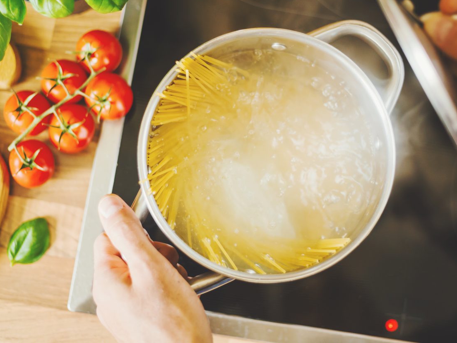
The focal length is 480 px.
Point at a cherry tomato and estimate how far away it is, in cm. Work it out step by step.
Pixel: (71, 128)
Opposite edges: (62, 151), (81, 106)
Apparent span = √((81 - 62)² + (151 - 106)²) = 49 px
Physical span ≈ 4.2 cm
Depth = focal length · physical span / apparent span = 480 · 4.2 / 49 = 41.1 cm
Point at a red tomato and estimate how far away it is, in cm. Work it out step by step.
Pixel: (31, 163)
Opposite edges: (29, 187), (34, 140)
Apparent span = √((34 - 29)² + (187 - 140)²) = 47 px
Physical span ≈ 4.0 cm
Depth = focal length · physical span / apparent span = 480 · 4.0 / 47 = 40.9 cm
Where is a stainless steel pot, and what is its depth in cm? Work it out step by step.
Pixel: (358, 90)
Opposite edges: (186, 253), (378, 32)
Apparent span = √((378 - 186)² + (253 - 32)²) = 293 px
Physical span ≈ 23.1 cm
Depth = focal length · physical span / apparent span = 480 · 23.1 / 293 = 37.8 cm
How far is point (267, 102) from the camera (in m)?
0.40
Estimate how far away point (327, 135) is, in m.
0.40
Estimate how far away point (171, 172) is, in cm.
37.8
